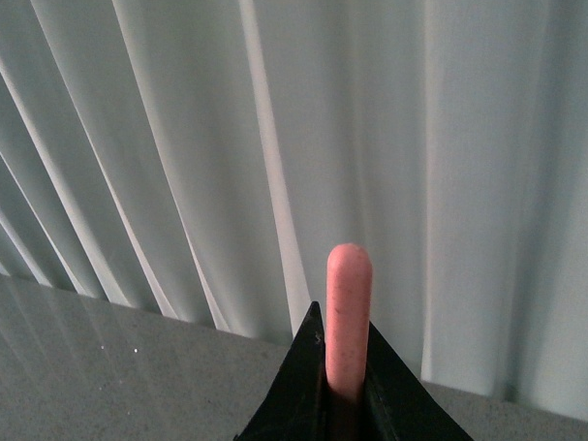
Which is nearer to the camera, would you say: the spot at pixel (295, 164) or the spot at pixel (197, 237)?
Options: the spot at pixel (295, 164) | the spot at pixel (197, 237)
the spot at pixel (295, 164)
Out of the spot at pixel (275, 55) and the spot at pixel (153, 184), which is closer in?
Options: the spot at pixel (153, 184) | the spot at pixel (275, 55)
the spot at pixel (275, 55)
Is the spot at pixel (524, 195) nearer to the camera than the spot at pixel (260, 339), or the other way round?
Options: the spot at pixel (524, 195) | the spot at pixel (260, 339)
the spot at pixel (524, 195)
